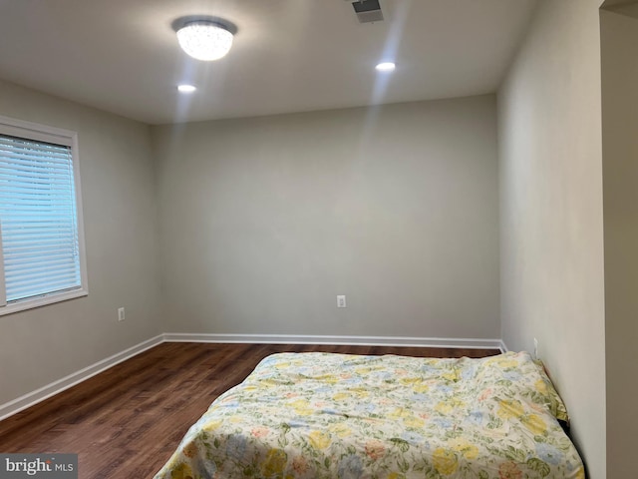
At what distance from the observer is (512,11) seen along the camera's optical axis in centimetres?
244

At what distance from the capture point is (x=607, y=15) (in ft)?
4.80

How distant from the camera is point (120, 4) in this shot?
2.21m

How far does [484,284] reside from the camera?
4.33 meters

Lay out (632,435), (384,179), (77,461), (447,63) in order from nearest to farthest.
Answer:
(632,435) < (77,461) < (447,63) < (384,179)

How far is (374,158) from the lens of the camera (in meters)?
4.47

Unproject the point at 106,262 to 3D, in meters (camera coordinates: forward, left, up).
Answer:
(4.25, 1.96, -0.22)

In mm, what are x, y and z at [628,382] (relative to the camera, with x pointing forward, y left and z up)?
(1473, -989, -457)

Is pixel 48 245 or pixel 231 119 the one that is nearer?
pixel 48 245

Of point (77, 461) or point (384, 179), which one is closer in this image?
point (77, 461)

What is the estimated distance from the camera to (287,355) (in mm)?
3057

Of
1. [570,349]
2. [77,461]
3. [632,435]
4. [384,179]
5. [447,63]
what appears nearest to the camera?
[632,435]

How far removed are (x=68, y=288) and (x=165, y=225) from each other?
1.38m

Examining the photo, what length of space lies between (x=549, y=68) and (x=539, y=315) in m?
1.30

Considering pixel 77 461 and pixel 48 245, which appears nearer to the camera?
pixel 77 461

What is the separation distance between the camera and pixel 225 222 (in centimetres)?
487

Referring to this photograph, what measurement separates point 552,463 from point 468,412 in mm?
437

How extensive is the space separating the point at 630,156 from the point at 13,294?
376 cm

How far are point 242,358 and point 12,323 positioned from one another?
6.18 ft

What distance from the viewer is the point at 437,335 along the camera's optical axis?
4469mm

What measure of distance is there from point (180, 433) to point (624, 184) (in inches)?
105

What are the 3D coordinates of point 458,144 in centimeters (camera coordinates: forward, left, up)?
(430, -130, 89)

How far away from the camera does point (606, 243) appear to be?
148 centimetres
